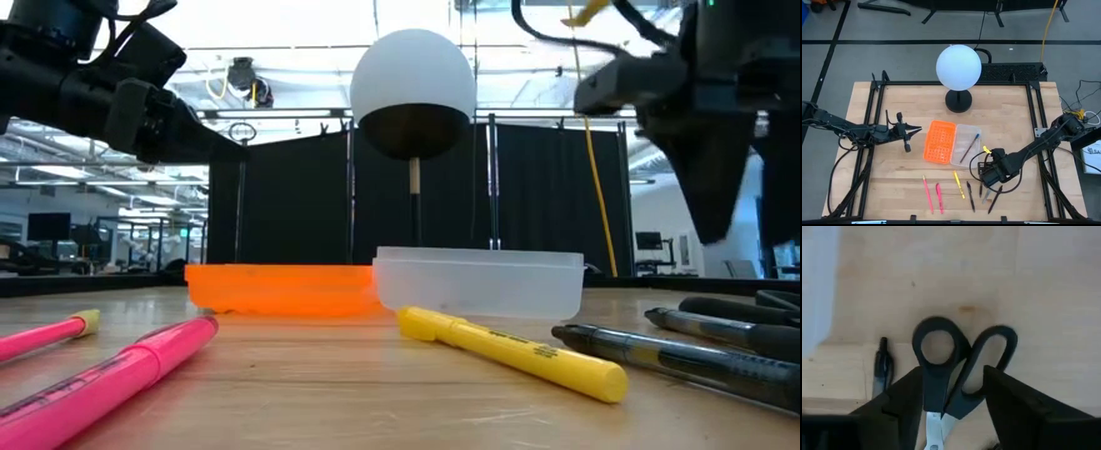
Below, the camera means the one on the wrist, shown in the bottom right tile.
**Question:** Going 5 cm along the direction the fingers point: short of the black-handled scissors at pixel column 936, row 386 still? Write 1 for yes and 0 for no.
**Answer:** 0

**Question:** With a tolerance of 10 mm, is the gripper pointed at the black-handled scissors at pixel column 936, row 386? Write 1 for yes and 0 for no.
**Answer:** 0

